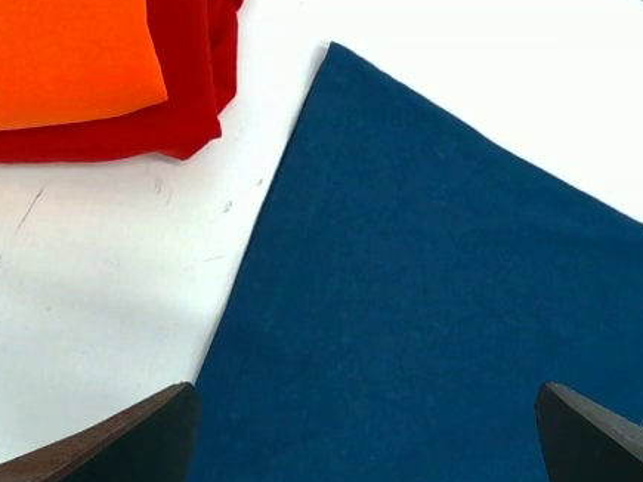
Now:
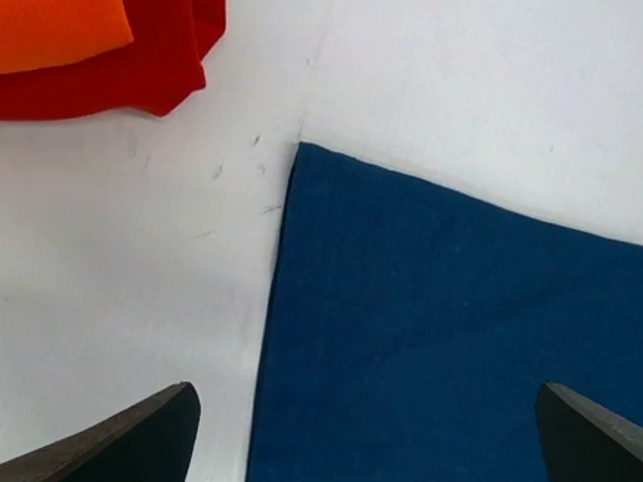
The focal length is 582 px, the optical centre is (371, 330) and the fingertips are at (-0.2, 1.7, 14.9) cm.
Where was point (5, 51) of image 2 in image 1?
[68, 105]
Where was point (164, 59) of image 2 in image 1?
[188, 113]
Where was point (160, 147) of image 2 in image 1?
[180, 186]
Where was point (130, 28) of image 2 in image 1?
[166, 90]
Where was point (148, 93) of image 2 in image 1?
[173, 141]
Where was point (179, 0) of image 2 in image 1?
[203, 69]
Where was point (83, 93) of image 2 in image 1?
[123, 140]
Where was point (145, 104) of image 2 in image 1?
[170, 149]
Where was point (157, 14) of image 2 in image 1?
[185, 79]
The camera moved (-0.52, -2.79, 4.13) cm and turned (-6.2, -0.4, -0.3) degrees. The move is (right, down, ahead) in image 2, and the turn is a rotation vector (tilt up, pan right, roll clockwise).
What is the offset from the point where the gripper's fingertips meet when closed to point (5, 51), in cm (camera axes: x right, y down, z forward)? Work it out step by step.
Same point in image 1: (68, 105)
Lens distortion: small
With the camera's turn undone = (68, 105) rotated by (6.2, 0.4, 0.3) degrees = (60, 28)
Shift in x = 60 - 5 = 55 px
Pixels from centre = 60 - 371 = -311 px
Depth = (focal length · move right - pixels from centre · move ahead) / shift = (582 · (-0.52) - (-311) · 4.13) / 55 = (-302.64 - (-1284.43)) / 55 = 981.79 / 55 = 17.9 cm
Right of the camera ≈ -11.5 cm
Down from the camera ≈ -8.7 cm
Offset = (right, down, depth) - fingertips = (-11.5, -8.7, 17.9) - (-0.2, 1.7, 14.9) = (-11.3, -10.4, 3.0) cm
If I closed now, would that point be between the fingertips? no
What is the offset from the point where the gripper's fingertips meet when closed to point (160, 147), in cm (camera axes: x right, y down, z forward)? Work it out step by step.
Same point in image 1: (180, 186)
Lens distortion: small
With the camera's turn undone = (180, 186) rotated by (6.2, 0.4, 0.3) degrees = (179, 116)
Shift in y = 116 - 147 = -31 px
Pixels from centre = 116 - 330 = -214 px
Depth = (focal length · move down - pixels from centre · move ahead) / shift = (582 · (-2.79) - (-214) · 4.13) / (-31) = (-1623.78 - (-883.82)) / (-31) = -739.96 / (-31) = 23.9 cm
Right of the camera = (x - centre x) · depth / focal length = (160 - 371) · 23.9 / 582 = -8.7 cm
Down from the camera = (y - centre y) · depth / focal length = (147 - 330) · 23.9 / 582 = -7.5 cm
Offset = (right, down, depth) - fingertips = (-8.7, -7.5, 23.9) - (-0.2, 1.7, 14.9) = (-8.5, -9.2, 9.0) cm
If I closed now, would that point be between the fingertips? no
